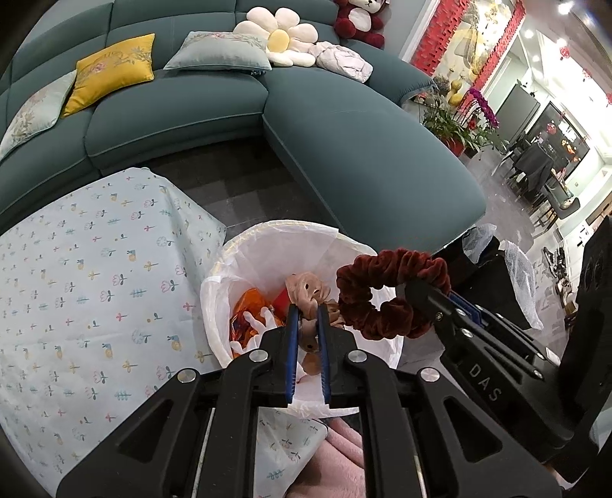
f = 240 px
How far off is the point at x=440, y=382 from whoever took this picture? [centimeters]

Maybe 5.7 cm.

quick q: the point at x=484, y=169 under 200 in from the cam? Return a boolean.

true

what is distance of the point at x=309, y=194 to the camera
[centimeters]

Estimated at 67.0 cm.

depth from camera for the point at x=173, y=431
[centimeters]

Estimated at 3.8 cm.

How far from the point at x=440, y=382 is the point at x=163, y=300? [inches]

Approximately 11.3 in.

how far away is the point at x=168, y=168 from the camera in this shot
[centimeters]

Estimated at 89.6 cm.

